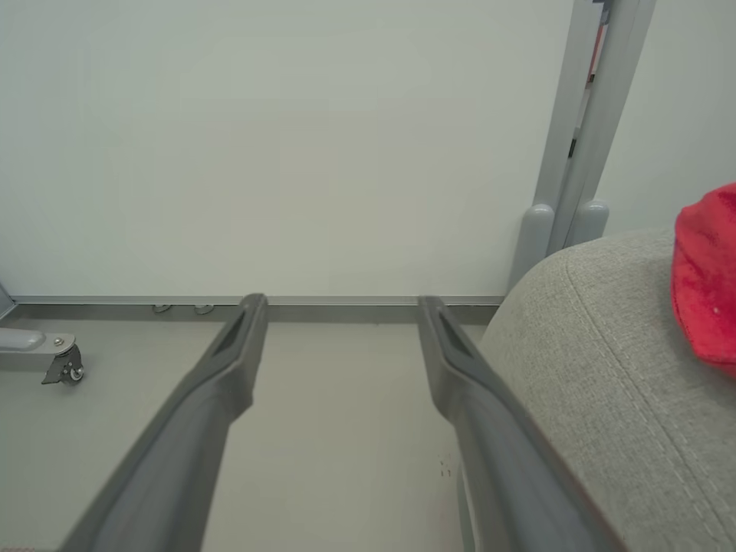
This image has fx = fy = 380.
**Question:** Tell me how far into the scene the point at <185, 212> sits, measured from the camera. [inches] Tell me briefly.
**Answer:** 21.3 inches.

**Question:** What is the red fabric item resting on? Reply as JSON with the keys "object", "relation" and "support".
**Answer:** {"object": "red fabric item", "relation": "on", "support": "grey upholstered furniture"}

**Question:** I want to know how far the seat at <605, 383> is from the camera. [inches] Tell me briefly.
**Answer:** It's roughly 7.6 inches from the lens.

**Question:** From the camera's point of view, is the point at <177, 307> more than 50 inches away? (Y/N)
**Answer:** N

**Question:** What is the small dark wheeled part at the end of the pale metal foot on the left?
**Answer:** A caster wheel

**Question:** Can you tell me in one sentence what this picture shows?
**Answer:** Two grey gripper fingers reach out over a pale floor, with large white panels behind them and a grey upholstered piece of furniture with something red on it at the right.

